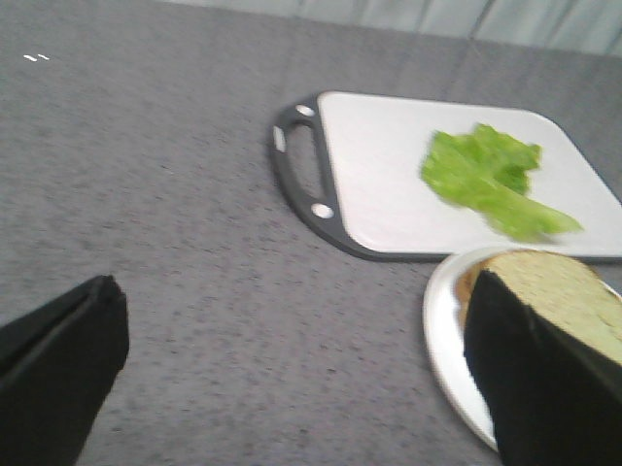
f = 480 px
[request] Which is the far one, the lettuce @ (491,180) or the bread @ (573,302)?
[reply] lettuce
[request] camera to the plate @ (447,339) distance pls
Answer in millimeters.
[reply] 330
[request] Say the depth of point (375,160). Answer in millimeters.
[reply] 464
